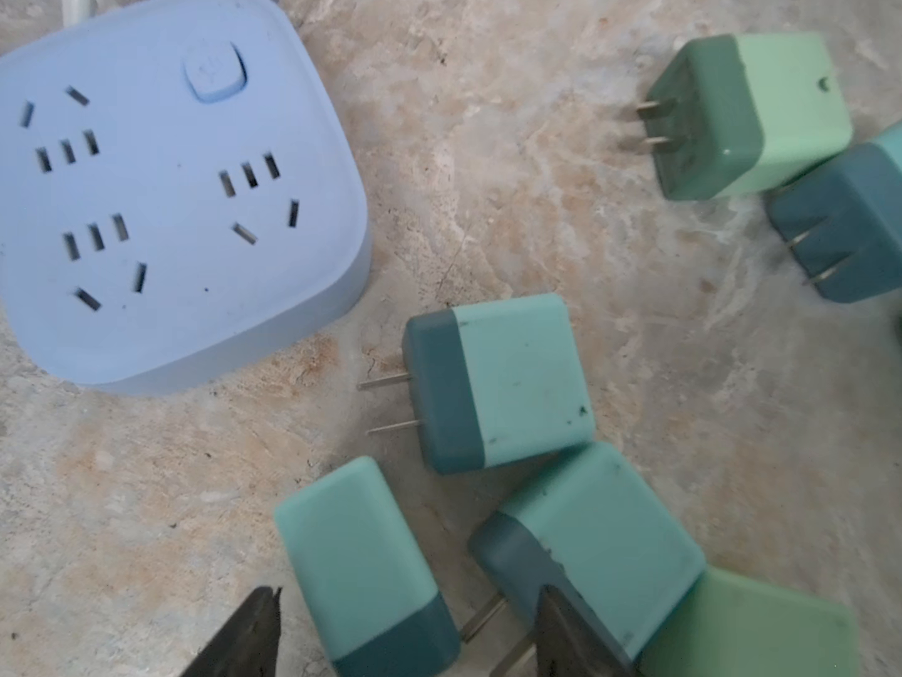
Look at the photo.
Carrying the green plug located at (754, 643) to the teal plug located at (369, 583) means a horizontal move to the left in the frame.
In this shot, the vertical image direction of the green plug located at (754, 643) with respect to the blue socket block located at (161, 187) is down.
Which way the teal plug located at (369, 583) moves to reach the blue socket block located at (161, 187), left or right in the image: left.
